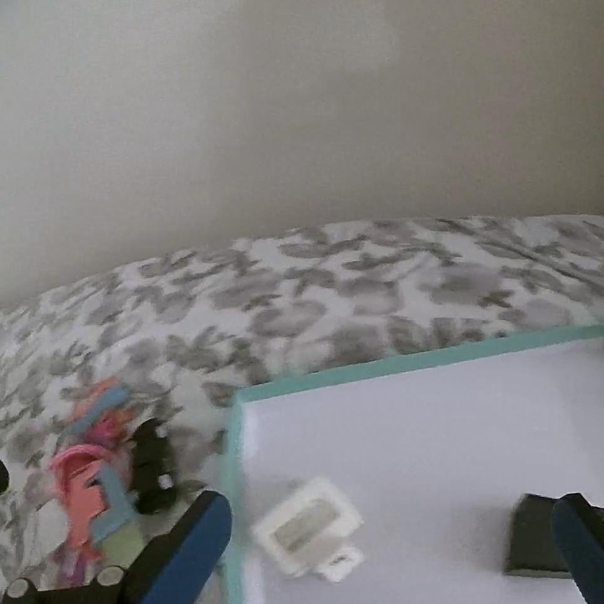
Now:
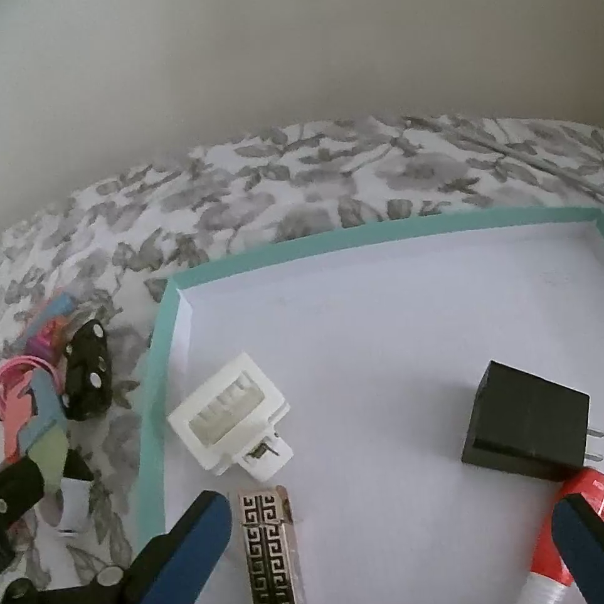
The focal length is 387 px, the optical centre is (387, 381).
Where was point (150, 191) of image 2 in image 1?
[196, 282]
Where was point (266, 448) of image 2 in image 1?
[341, 556]
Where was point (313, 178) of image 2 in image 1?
[358, 287]
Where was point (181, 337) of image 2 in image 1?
[251, 449]
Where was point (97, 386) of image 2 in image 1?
[167, 487]
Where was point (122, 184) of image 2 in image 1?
[166, 268]
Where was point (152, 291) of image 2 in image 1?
[211, 395]
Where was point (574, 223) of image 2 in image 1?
[599, 338]
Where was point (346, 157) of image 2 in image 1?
[388, 265]
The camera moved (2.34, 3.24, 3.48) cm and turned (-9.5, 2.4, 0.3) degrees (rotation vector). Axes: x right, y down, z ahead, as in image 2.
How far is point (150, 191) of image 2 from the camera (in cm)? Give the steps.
Match in image 1: (196, 282)
Lens distortion: too large to triangulate
Depth by eye ≈ 32.2 cm
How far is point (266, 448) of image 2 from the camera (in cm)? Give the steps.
Match in image 1: (341, 556)
Lens distortion: too large to triangulate
Depth by eye ≈ 17.1 cm
